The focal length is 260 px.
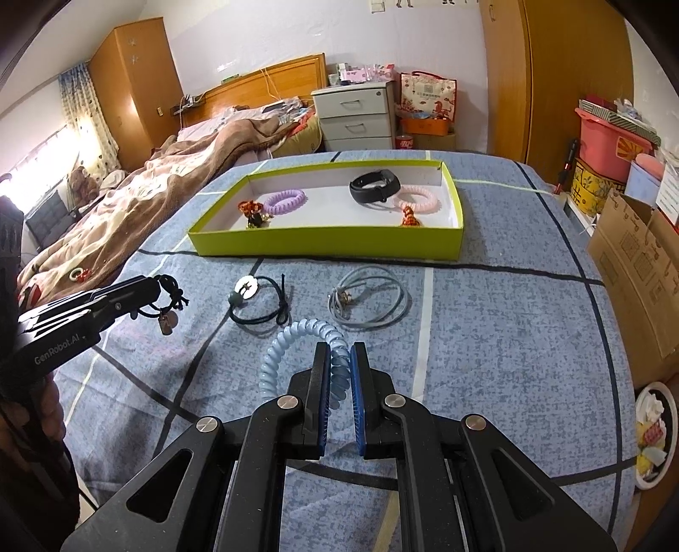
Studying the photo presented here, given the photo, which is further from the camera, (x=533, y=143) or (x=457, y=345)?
(x=533, y=143)

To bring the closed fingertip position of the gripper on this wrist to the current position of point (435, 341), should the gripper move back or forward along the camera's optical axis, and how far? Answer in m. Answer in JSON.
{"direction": "forward", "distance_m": 0.028}

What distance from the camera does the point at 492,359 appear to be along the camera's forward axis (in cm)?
13.8

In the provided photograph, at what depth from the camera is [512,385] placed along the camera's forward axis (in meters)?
0.12

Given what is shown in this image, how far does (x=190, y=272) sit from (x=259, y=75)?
6.269 feet

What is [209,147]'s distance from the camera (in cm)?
112.0

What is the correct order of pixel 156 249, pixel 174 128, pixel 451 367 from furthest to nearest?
pixel 174 128
pixel 156 249
pixel 451 367

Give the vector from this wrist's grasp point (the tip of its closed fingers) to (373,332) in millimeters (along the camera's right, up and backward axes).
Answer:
(23, 6, -41)

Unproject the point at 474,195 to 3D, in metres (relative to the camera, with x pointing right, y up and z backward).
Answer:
(0.162, 0.107, -0.267)

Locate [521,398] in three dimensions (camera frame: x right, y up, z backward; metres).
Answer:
(0.108, -0.066, -0.115)

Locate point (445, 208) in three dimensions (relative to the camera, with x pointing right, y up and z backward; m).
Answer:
(0.114, 0.081, -0.253)

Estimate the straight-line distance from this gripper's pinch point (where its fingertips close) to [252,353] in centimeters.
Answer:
7.6

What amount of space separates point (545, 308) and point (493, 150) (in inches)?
61.11

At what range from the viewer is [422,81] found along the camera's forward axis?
3.678 ft

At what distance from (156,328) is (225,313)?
0.272 ft

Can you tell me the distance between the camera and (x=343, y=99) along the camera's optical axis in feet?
3.55

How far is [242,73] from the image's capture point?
1.43 m

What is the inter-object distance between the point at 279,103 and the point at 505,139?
1334mm

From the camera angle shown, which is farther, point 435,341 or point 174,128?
point 174,128

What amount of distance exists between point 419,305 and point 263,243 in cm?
14.7

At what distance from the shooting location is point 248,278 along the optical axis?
0.22 m

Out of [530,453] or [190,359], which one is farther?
[190,359]

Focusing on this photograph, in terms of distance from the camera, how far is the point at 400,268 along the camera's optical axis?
0.20 metres

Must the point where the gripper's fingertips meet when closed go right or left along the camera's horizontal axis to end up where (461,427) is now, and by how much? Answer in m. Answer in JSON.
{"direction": "right", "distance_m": 0.035}

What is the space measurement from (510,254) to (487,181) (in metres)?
0.15

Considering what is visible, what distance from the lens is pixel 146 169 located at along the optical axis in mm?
1381

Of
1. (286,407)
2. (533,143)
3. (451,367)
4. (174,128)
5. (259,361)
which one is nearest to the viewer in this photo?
(286,407)
